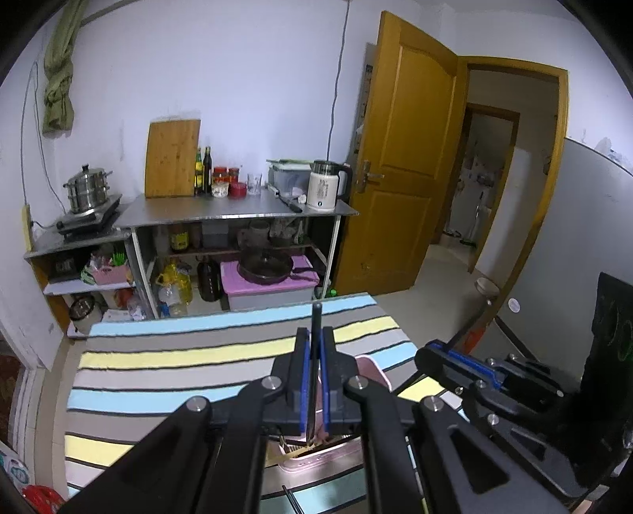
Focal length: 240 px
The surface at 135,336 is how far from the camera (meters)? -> 0.414 meters.
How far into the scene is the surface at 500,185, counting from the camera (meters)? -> 1.907 meters.
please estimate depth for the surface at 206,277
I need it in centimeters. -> 144.0 centimeters.
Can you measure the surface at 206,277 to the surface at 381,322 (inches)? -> 47.7 inches.
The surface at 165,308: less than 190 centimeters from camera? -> Yes.
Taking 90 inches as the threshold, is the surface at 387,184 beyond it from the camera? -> No.
